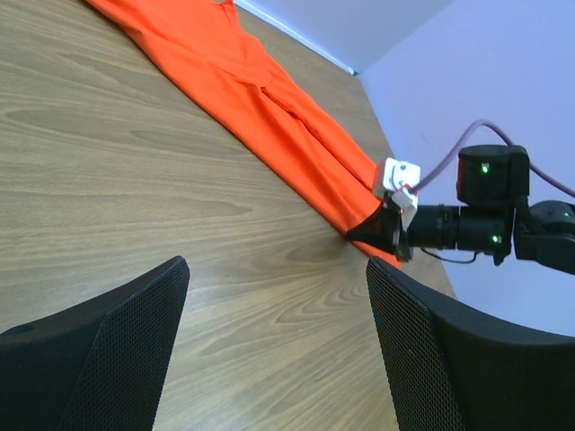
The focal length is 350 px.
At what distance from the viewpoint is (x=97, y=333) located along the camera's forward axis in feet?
0.268

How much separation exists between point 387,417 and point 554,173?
575 mm

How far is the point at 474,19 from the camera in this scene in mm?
785

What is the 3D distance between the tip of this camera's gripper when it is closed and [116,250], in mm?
186

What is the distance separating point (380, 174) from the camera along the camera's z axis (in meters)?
0.388

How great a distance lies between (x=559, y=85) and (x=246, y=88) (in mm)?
622

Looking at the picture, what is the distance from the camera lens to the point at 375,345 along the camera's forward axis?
1.599 feet

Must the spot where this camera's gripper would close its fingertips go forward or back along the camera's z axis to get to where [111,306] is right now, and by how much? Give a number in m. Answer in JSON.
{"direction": "back", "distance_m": 0.058}

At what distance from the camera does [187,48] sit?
42.8 centimetres

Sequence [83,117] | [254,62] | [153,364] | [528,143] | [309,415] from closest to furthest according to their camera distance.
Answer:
[153,364] → [83,117] → [309,415] → [254,62] → [528,143]

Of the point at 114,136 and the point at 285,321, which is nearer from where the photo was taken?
the point at 114,136

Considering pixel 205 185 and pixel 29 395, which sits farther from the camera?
pixel 205 185

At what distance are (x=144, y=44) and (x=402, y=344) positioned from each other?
0.415m

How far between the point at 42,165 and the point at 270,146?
0.944 feet

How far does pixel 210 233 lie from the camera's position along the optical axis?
1.170 ft

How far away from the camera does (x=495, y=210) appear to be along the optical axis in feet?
1.300

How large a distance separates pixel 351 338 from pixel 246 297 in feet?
0.571

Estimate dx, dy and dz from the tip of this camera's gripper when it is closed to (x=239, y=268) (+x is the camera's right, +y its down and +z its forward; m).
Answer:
(-0.047, 0.034, 0.216)

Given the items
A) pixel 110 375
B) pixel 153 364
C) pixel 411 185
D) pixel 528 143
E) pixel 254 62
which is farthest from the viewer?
pixel 528 143

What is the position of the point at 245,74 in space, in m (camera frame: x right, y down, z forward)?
(-0.063, -0.207, 0.497)

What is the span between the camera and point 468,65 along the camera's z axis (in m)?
0.793

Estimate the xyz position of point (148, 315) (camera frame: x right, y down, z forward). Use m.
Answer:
(-0.044, 0.030, 0.110)

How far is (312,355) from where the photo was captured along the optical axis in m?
0.391

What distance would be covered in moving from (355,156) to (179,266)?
54.6 cm

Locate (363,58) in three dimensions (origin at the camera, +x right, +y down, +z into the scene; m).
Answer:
(0.194, -0.430, 0.928)

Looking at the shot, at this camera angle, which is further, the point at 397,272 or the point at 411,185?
the point at 411,185

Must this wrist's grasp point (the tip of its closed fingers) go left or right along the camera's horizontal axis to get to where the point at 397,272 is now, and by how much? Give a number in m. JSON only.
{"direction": "right", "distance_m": 0.042}
